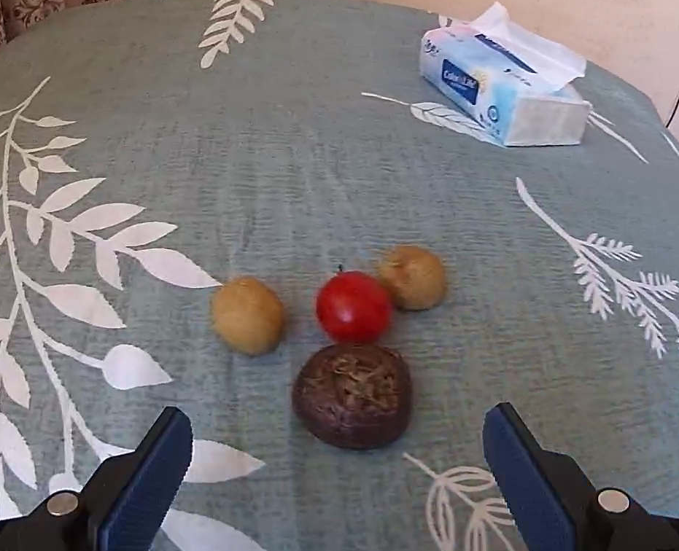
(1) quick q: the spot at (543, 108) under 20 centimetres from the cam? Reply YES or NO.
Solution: NO
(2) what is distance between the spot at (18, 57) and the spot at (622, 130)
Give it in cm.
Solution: About 60.4 centimetres.
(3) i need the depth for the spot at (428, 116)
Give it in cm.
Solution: I'd say 30.7 centimetres.
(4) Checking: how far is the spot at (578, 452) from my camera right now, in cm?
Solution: Its depth is about 15.0 centimetres.
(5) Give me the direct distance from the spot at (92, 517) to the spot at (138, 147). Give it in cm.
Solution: About 22.2 centimetres.
